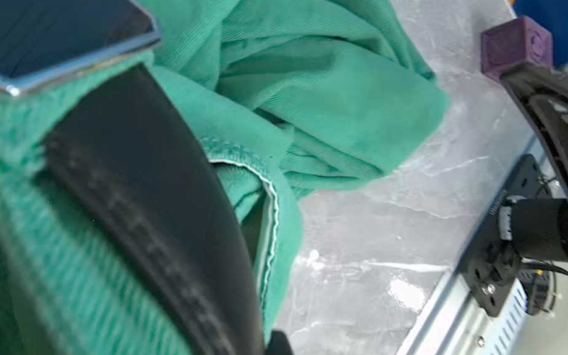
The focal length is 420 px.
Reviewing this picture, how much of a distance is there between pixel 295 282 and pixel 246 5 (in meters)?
0.208

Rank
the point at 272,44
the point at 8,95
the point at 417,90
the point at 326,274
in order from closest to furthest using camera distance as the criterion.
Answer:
the point at 8,95
the point at 272,44
the point at 417,90
the point at 326,274

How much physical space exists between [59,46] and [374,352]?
38.7cm

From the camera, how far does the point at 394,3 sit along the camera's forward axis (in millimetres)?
451

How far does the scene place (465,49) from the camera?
520mm

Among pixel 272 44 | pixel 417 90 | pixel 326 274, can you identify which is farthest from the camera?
pixel 326 274

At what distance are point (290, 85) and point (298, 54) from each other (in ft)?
0.076

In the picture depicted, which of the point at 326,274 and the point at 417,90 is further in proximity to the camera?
the point at 326,274

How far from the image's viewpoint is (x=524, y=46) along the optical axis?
1.627ft

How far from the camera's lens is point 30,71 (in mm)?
57

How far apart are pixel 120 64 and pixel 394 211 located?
1.252ft

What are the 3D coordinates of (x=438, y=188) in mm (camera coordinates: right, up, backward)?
(164, -8, -467)

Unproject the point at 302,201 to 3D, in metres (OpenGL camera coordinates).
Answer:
(0.014, -0.017, -0.360)

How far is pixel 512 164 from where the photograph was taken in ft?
1.816

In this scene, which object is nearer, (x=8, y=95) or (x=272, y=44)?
(x=8, y=95)

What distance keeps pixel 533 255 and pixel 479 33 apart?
259 mm

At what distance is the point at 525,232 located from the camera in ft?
1.579

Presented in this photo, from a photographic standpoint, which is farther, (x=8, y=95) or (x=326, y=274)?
(x=326, y=274)

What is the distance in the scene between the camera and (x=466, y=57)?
520mm

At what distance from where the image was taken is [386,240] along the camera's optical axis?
416 millimetres

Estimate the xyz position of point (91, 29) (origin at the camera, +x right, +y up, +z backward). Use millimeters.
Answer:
(-35, 25, -70)

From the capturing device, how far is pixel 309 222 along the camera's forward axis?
363 millimetres

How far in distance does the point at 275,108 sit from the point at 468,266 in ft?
1.036
